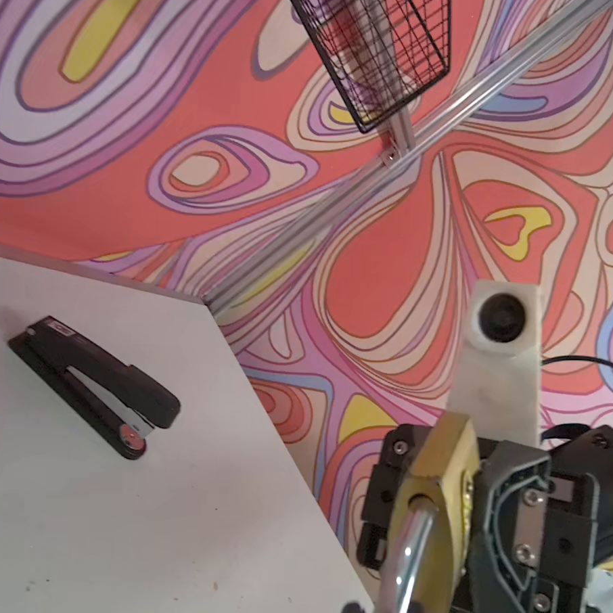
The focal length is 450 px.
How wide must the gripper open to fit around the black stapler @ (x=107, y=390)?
Roughly 6.2cm.

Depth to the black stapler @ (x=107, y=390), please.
Roughly 44.2cm.

